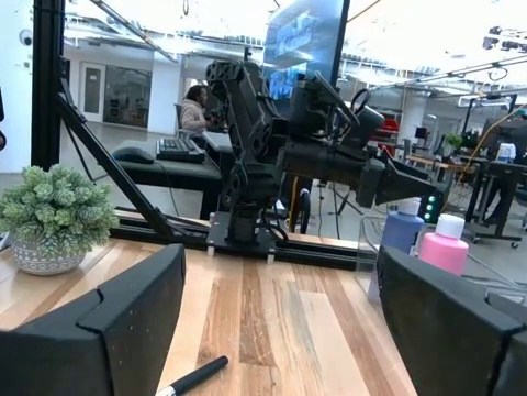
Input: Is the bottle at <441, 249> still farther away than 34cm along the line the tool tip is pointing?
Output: No
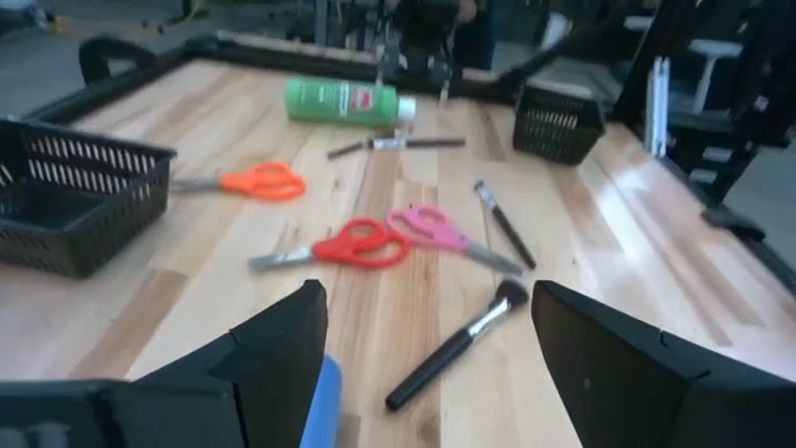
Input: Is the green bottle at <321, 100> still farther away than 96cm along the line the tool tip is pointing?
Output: No
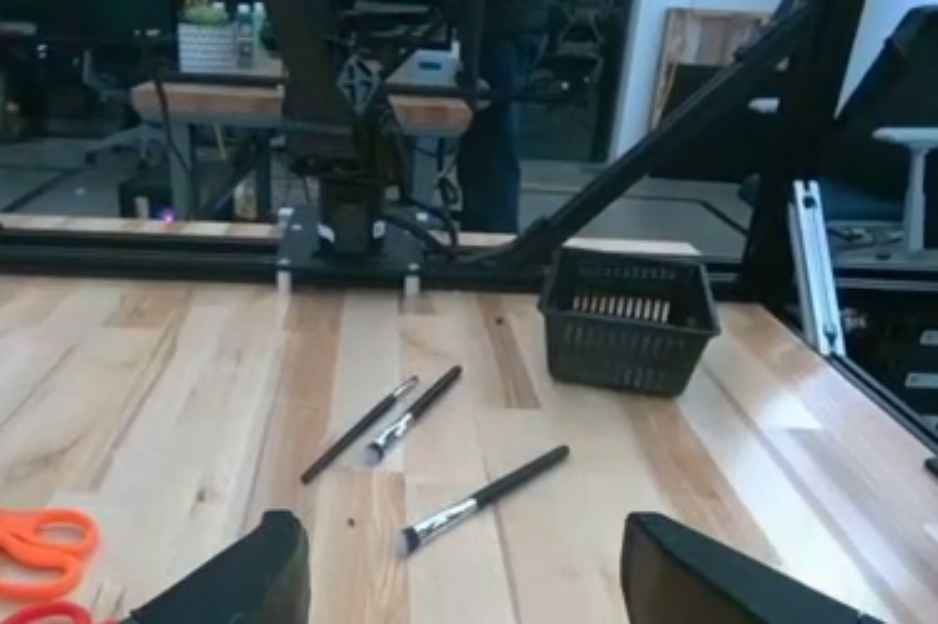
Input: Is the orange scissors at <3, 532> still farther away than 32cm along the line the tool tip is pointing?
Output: No
